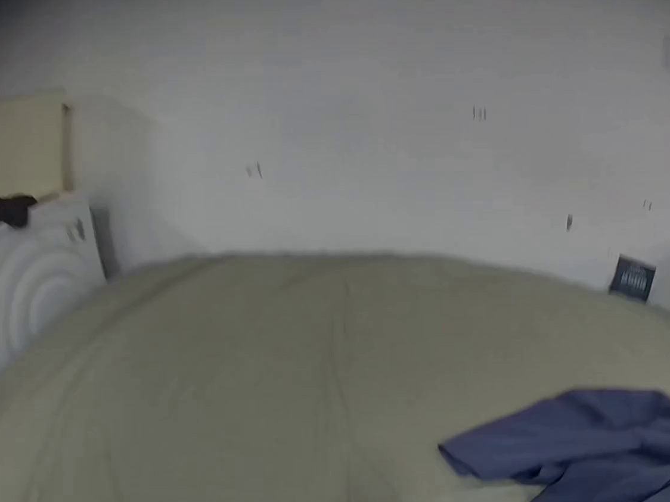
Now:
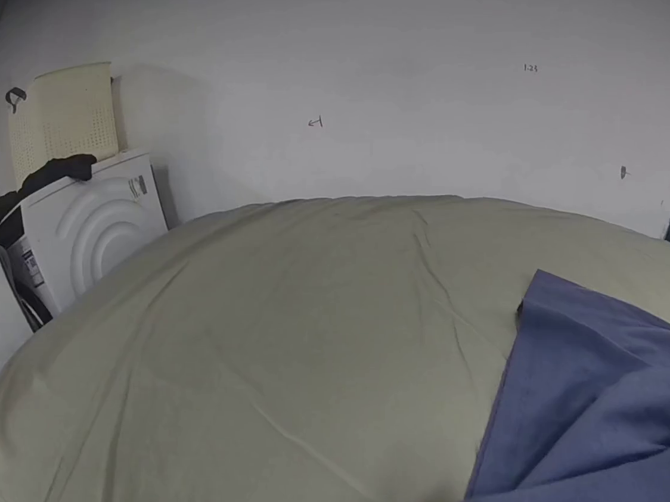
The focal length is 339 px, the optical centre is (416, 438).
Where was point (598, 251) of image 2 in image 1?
[538, 322]
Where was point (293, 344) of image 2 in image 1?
[184, 489]
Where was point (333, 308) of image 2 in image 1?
[229, 436]
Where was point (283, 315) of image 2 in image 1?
[179, 443]
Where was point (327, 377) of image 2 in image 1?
out of view
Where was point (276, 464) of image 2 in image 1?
out of view
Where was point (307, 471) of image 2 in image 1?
out of view
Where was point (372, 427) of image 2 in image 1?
out of view
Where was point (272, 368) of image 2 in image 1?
out of view
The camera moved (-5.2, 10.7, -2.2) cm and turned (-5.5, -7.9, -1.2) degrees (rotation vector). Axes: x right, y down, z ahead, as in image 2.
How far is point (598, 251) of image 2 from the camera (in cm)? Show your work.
In image 1: (538, 322)
Lens distortion: too large to triangulate
Depth: about 53.9 cm
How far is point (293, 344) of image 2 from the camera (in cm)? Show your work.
In image 1: (184, 489)
Lens distortion: too large to triangulate
Depth: about 30.8 cm
